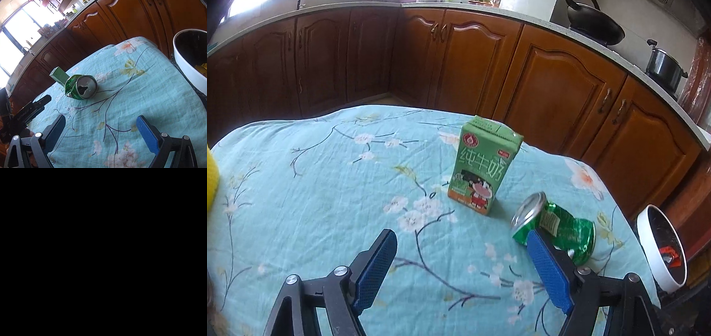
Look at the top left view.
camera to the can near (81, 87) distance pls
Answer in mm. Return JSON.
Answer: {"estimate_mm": 194}
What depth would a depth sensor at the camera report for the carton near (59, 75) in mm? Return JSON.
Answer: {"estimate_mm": 263}
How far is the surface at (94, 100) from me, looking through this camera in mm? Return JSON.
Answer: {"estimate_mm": 196}
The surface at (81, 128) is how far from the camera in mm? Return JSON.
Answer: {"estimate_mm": 165}
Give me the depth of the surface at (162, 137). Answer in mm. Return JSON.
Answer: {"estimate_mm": 59}
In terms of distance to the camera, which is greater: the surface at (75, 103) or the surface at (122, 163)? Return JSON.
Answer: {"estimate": "surface at (75, 103)"}
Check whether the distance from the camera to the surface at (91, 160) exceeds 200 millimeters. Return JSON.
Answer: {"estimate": false}
